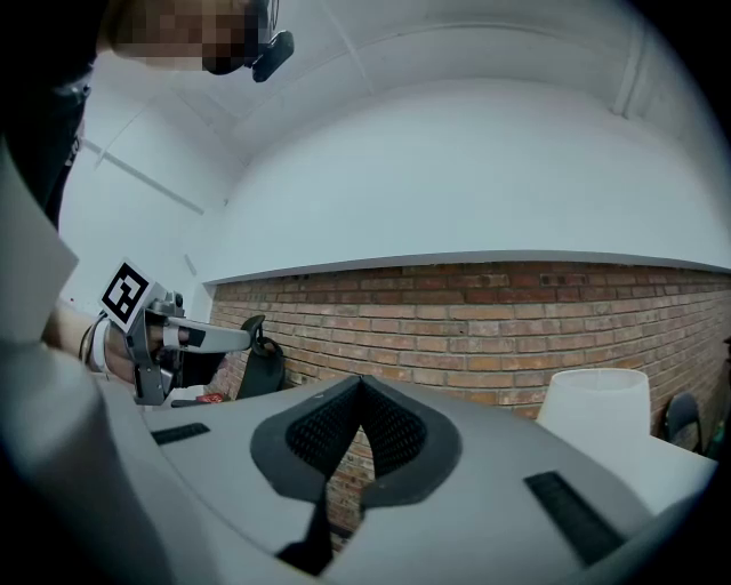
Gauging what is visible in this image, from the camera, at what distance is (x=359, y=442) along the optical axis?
1.911 feet

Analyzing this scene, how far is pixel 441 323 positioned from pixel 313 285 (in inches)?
25.06

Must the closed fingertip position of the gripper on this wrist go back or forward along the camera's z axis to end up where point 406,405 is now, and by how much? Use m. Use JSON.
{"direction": "back", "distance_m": 0.034}

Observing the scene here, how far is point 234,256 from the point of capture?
1102mm

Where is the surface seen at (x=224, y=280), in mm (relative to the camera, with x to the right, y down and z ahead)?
(-1091, -89, 1165)

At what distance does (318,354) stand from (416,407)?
0.774m

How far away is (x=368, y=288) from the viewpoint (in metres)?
0.753

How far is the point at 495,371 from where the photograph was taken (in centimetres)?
47.7

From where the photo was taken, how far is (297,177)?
39.97 inches

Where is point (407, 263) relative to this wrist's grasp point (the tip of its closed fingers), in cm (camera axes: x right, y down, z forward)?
(17.3, -15.9, 52.2)

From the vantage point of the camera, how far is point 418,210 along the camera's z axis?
0.585 metres

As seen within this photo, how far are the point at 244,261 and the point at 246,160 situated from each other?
188.5 centimetres

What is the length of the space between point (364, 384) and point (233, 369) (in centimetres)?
140.5

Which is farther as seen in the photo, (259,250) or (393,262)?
(259,250)

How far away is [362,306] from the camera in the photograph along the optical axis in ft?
2.433

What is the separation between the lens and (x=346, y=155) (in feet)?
2.829

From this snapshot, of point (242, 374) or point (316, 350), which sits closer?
point (316, 350)

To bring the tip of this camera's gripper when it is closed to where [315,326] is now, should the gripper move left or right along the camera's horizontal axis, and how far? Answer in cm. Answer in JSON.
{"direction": "left", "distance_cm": 21.8}

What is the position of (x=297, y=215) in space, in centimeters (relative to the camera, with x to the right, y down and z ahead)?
(-35.5, -41.9, 87.7)

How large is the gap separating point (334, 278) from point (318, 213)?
1.104 feet

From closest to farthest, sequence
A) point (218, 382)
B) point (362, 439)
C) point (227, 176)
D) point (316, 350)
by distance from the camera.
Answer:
point (362, 439), point (316, 350), point (218, 382), point (227, 176)

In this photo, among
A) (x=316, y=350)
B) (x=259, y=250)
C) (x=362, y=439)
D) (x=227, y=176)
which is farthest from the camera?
(x=227, y=176)

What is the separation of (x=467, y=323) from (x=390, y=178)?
26.50 inches

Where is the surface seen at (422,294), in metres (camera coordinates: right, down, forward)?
(0.231, 0.010, 0.652)

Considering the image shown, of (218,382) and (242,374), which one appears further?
(218,382)

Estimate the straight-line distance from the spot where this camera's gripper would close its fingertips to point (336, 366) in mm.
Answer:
678

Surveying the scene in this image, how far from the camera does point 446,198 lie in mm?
553
